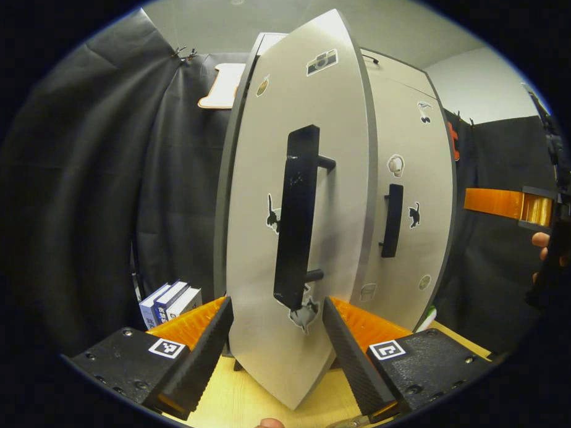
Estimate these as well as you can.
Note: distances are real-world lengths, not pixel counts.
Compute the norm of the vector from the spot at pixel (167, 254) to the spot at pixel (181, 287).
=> approx. 23.4 cm
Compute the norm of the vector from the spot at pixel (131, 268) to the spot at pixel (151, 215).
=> approx. 24.2 cm
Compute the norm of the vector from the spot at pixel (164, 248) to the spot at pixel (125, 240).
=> approx. 15.9 cm
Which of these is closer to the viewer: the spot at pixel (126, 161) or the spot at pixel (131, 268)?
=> the spot at pixel (126, 161)
